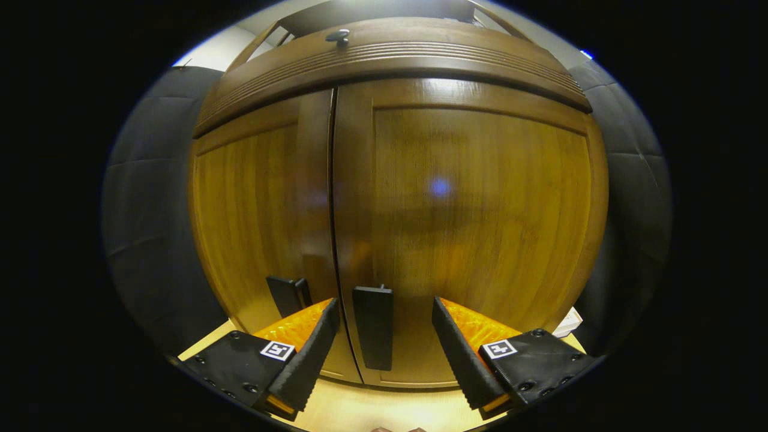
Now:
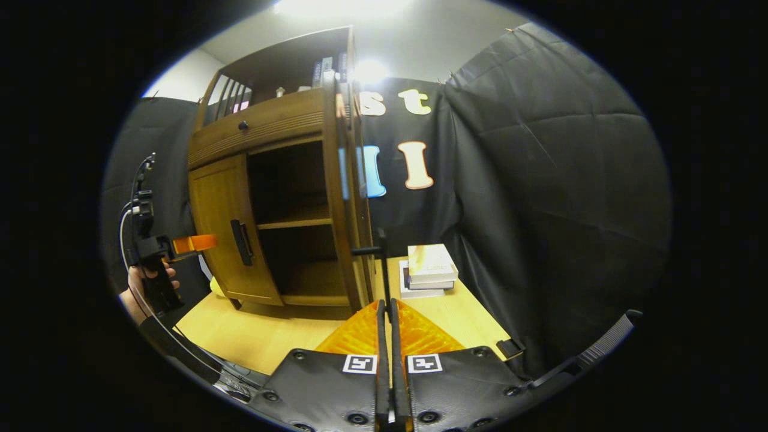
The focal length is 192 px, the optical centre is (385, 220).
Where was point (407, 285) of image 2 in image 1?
hidden
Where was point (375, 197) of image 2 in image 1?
hidden
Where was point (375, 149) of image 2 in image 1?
hidden
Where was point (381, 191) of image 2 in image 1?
hidden
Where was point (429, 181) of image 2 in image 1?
hidden
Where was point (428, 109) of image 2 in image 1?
hidden
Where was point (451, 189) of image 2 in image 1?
hidden
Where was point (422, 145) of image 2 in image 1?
hidden
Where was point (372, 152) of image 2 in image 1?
hidden
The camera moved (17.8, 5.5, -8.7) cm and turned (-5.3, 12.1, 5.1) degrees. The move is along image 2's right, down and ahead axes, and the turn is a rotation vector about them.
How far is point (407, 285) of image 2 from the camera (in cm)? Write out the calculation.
Same point in image 1: hidden, so can't triangulate
Depth ≈ 67.3 cm
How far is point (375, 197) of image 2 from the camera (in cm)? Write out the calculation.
Same point in image 1: hidden, so can't triangulate
Depth ≈ 104.0 cm
